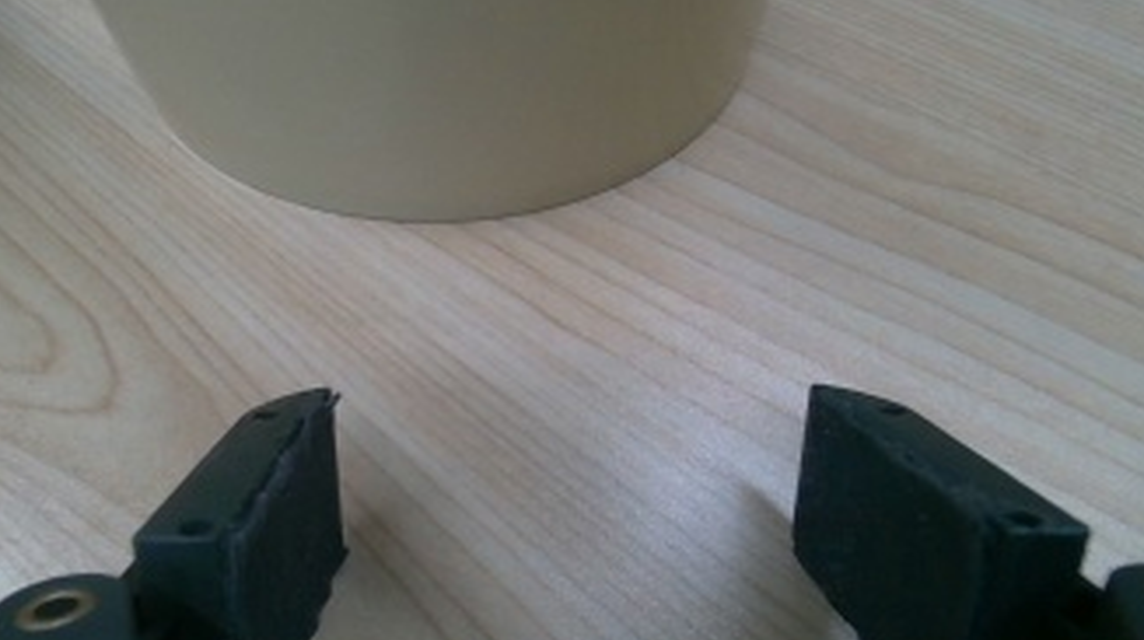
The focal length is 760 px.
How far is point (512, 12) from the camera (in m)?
0.102
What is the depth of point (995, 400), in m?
0.117
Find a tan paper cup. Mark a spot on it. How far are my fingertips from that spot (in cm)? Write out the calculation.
Where the fingertips would meet: at (566, 428), depth ≈ 11.2 cm
Tan paper cup: at (397, 92), depth ≈ 11.2 cm
Ahead = object depth - fingertip depth = 11.2 - 11.2 = 0.0 cm
Right of the fingertips ≈ -2.5 cm
Down from the fingertips ≈ -4.9 cm
Straight-line distance = sqrt(ahead^2 + right^2 + down^2) = sqrt(0.0^2 + (-2.5)^2 + (-4.9)^2) = 5.5 cm
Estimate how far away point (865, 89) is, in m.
0.154
